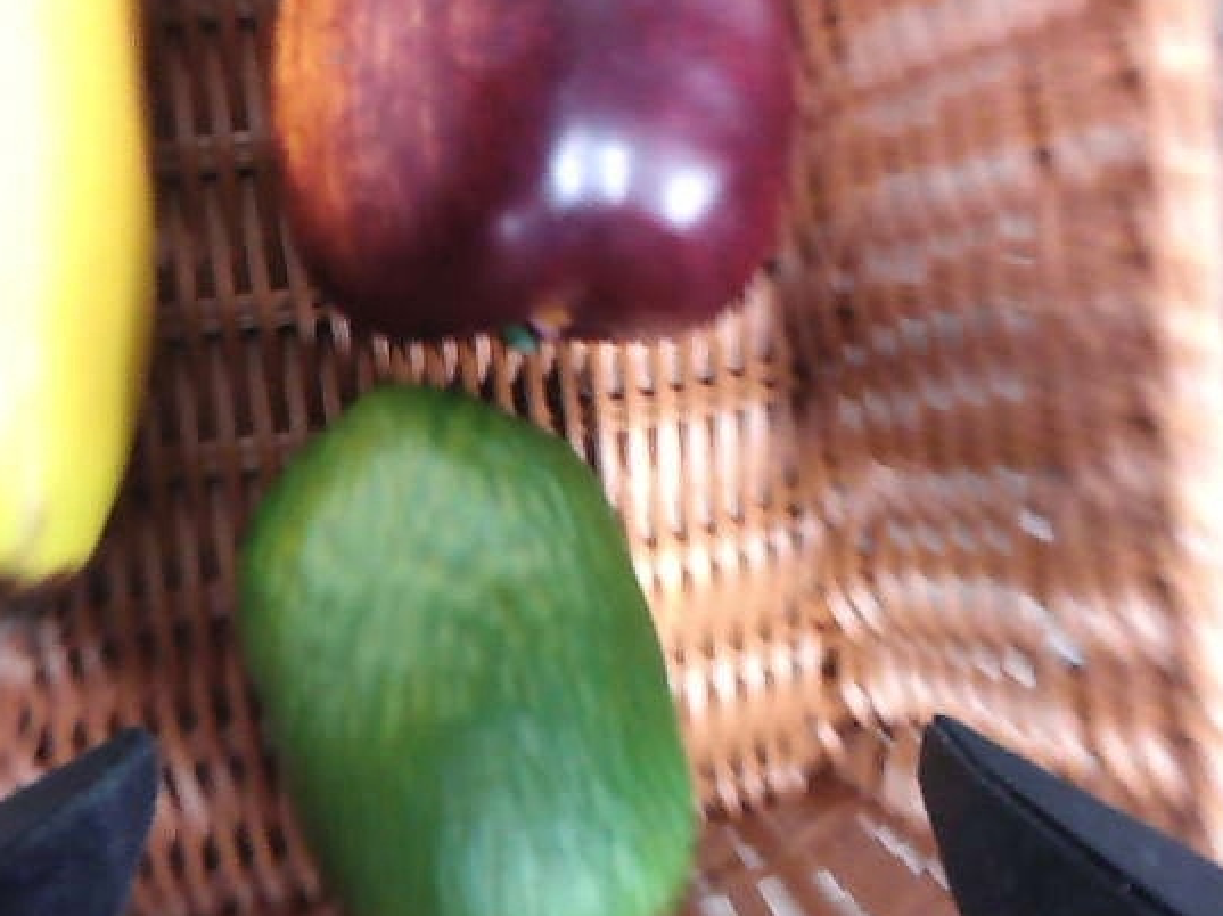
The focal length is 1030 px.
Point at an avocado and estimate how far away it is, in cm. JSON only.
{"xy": [470, 693], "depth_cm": 11.8}
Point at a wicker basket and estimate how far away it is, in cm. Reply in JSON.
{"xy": [982, 411], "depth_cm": 14.9}
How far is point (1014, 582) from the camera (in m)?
0.149
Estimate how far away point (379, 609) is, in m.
0.119
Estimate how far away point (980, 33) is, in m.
0.139
